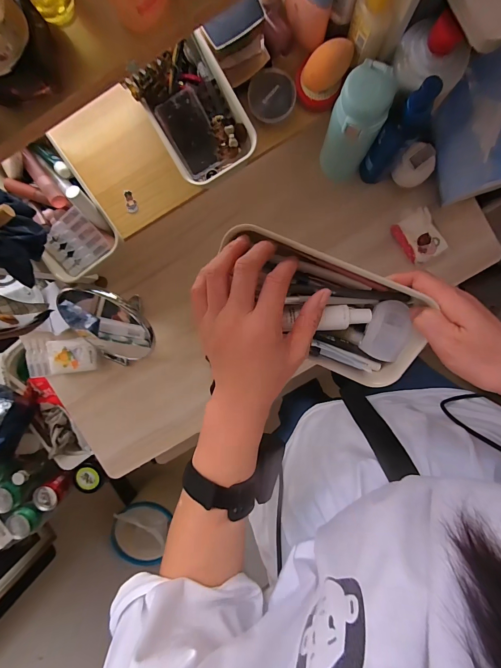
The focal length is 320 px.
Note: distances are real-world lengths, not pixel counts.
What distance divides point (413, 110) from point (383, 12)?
0.096 meters

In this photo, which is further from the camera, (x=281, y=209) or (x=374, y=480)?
(x=281, y=209)

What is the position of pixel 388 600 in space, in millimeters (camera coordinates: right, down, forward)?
(76, 146, 173)

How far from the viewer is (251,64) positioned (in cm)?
40.4

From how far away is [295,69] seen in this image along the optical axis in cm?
39.7

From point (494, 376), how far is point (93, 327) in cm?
82.8

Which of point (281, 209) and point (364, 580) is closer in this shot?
point (364, 580)

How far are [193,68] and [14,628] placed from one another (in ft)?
3.917

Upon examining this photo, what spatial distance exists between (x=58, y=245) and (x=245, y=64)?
33.2cm

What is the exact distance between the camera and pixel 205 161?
1.327 feet

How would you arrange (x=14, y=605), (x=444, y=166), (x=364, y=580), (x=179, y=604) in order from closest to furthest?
(x=364, y=580)
(x=179, y=604)
(x=444, y=166)
(x=14, y=605)

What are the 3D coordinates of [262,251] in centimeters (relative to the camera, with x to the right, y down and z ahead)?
(0.9, -6.6, 25.2)

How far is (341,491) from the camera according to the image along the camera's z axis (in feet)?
1.083

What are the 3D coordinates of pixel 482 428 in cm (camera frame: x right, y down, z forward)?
(27.3, 11.1, 37.3)

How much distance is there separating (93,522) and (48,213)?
0.989 m

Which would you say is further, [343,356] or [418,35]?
[418,35]

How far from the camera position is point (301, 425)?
48.0cm

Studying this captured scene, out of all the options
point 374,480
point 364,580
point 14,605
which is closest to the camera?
point 364,580

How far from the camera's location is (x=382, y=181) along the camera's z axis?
49.5cm

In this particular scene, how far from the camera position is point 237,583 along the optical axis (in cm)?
28.6

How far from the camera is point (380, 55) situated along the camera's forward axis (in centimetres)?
36.1

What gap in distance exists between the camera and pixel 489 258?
0.497 m

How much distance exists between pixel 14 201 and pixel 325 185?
43.0cm
